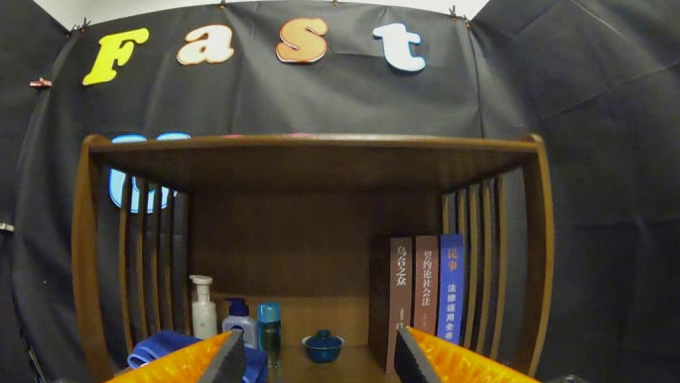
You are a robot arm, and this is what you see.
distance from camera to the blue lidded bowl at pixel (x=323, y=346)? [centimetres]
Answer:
48.8
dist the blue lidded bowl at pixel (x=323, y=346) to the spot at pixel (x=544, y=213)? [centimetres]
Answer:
41.2
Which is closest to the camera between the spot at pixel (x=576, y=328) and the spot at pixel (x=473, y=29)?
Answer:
spot at pixel (x=576, y=328)
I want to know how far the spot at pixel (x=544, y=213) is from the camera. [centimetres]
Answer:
31.4
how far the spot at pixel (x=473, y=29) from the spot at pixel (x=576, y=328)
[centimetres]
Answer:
141.8
